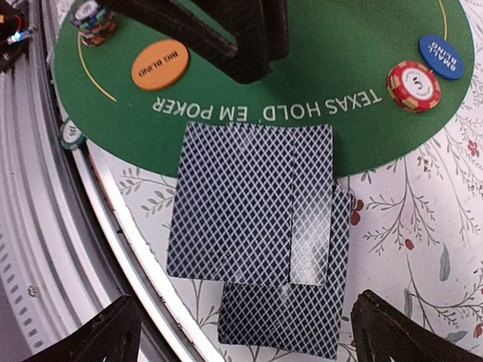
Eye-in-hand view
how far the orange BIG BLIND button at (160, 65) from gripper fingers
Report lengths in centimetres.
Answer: Distance from the fingertips to the orange BIG BLIND button at (160, 65): 17.7 cm.
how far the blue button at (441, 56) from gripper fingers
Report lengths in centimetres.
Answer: Distance from the fingertips to the blue button at (441, 56): 24.0 cm.
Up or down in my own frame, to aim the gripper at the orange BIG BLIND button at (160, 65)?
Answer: The gripper should go up.
